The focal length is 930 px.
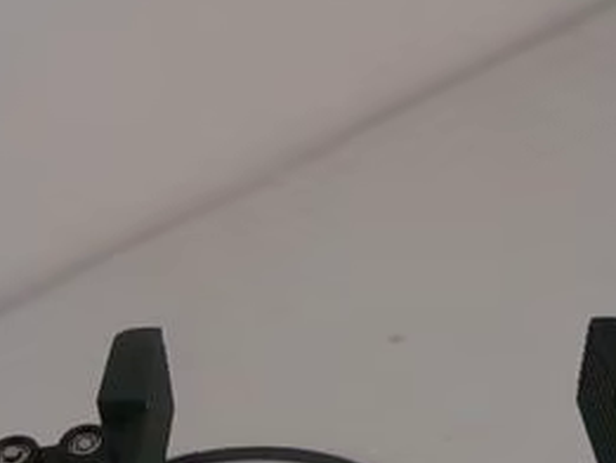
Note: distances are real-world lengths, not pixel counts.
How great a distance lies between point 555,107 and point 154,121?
0.269 m

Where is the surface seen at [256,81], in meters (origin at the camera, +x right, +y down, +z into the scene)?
(-0.030, -0.088, 0.557)

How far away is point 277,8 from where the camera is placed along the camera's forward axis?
0.548 metres

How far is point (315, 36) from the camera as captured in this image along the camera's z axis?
0.572 metres

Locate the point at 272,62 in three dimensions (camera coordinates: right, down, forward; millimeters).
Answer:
(-20, -99, 559)

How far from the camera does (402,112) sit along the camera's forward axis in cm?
63.8

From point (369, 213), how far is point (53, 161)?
175 mm

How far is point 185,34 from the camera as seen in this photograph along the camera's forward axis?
1.693 feet

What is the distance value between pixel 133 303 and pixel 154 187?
7.8 centimetres

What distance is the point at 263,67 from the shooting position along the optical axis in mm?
557

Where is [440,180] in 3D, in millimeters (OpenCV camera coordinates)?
(80, -30, 559)

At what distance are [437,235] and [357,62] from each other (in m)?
0.150

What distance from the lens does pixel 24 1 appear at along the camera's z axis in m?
0.456

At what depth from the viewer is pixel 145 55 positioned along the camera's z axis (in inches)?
19.89

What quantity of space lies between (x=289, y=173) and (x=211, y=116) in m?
0.065

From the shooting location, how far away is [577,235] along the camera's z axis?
1.593 ft

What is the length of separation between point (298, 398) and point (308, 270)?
101mm

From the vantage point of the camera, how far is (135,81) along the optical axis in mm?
508
